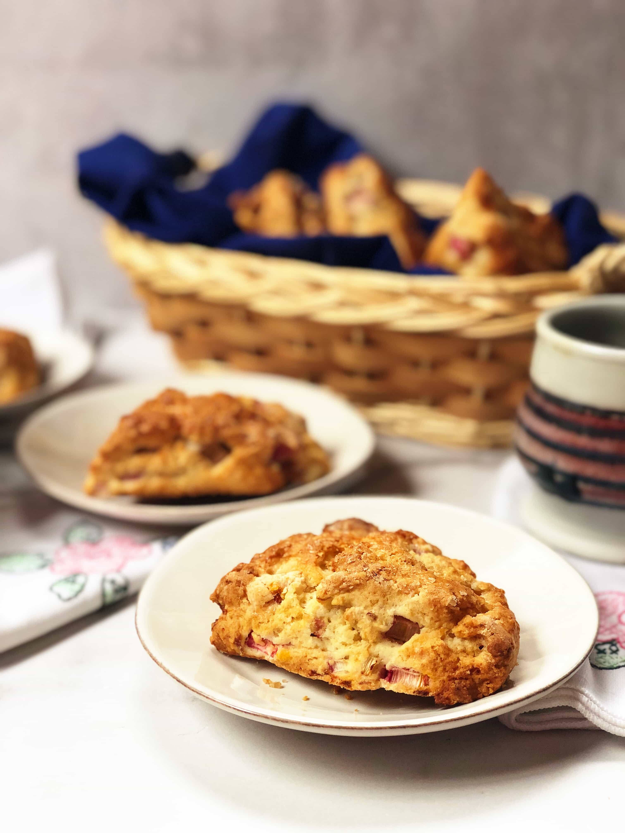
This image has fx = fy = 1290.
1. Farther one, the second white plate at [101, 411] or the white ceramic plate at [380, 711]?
The second white plate
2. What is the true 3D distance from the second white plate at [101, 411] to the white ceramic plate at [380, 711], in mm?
Approximately 256 mm
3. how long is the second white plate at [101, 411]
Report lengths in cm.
Approximately 16.6 cm
